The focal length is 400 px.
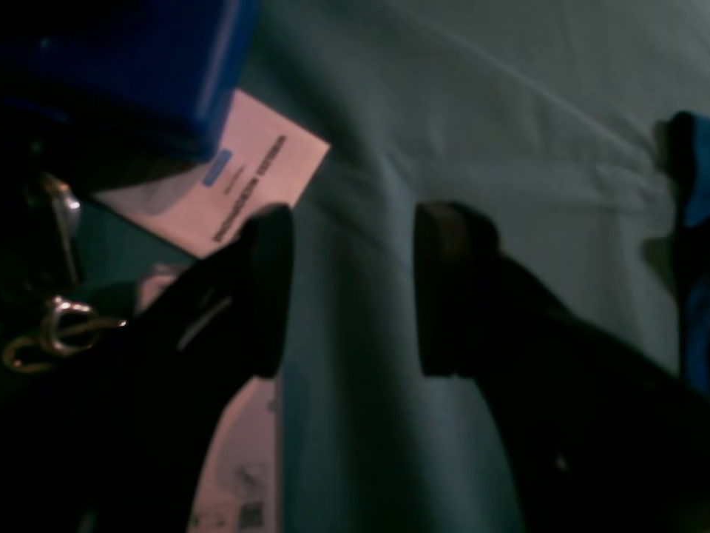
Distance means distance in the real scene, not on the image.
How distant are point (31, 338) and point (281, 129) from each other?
0.390ft

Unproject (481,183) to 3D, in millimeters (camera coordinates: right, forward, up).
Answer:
(62, 197, 41)

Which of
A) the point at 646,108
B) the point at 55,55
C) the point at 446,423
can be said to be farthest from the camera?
the point at 646,108

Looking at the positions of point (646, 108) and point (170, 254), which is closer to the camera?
point (170, 254)

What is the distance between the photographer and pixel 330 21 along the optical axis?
191mm

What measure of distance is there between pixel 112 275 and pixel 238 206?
0.172 feet

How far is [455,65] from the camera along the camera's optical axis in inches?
8.10

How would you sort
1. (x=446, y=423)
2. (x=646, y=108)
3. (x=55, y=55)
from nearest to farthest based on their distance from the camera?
(x=55, y=55), (x=446, y=423), (x=646, y=108)

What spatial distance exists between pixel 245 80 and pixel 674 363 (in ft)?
0.838

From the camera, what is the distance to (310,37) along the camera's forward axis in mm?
186

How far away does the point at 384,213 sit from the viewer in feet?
0.591

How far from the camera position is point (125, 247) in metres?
0.153

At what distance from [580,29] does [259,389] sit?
265mm

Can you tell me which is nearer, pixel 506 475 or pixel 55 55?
pixel 55 55

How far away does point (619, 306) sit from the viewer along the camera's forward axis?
0.205 m

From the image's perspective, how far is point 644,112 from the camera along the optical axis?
0.234 m

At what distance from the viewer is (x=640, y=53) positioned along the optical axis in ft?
0.796

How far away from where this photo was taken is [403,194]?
0.184 meters

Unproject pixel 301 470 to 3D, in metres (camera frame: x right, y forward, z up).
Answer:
(-0.020, 0.153, -0.078)

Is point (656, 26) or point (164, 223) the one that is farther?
point (656, 26)

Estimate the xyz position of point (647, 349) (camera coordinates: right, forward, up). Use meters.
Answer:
(0.153, 0.203, -0.044)

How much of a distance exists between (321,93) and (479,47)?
0.094 m

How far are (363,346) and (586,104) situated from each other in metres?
0.188
